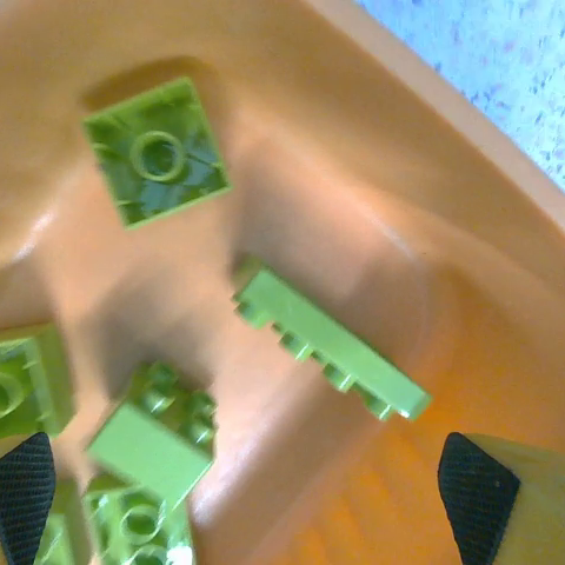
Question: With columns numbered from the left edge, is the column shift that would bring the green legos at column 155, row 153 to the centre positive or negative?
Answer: positive

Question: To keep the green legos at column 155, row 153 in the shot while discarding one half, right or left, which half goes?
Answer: right

